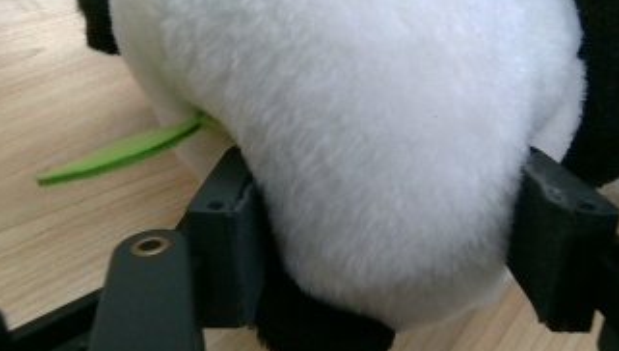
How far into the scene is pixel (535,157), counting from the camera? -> 3.3 in
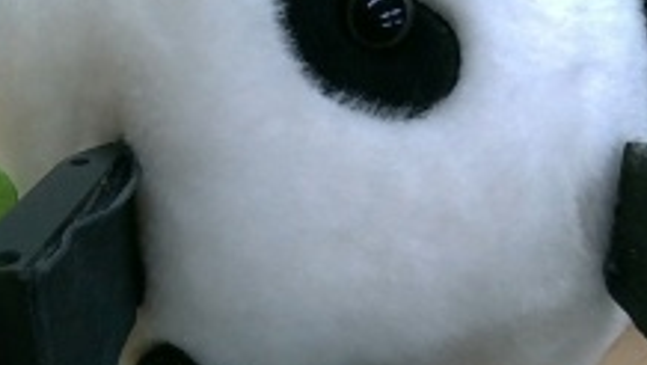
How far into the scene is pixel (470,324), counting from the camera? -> 3.5 in
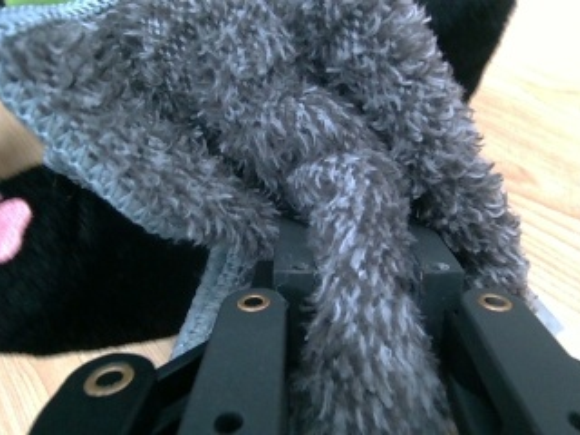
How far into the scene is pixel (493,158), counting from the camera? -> 7.6 in
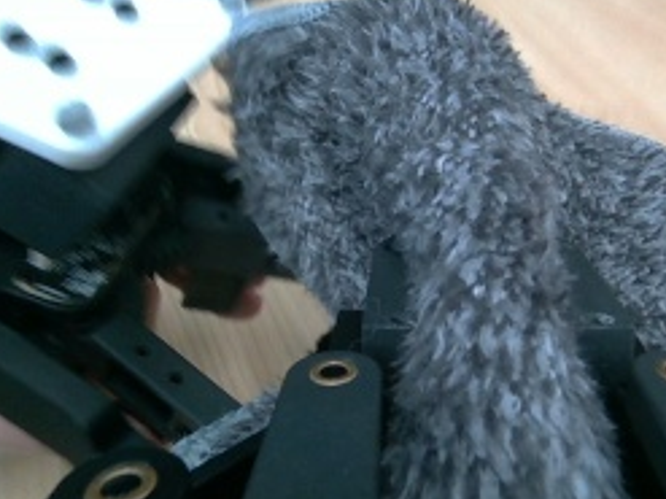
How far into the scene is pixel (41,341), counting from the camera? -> 5.6 in
